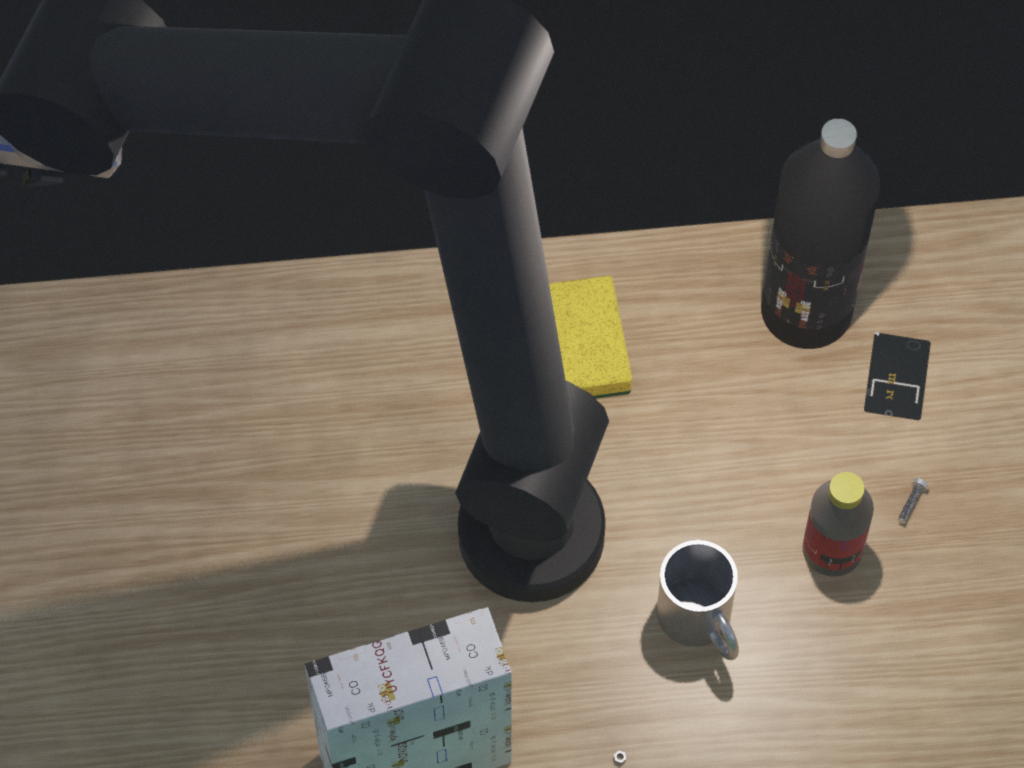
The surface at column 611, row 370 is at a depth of 2.74 m.
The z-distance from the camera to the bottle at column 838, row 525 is 2.59 m.
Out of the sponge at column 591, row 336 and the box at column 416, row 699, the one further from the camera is the sponge.
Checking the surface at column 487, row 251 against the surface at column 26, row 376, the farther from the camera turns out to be the surface at column 26, row 376.
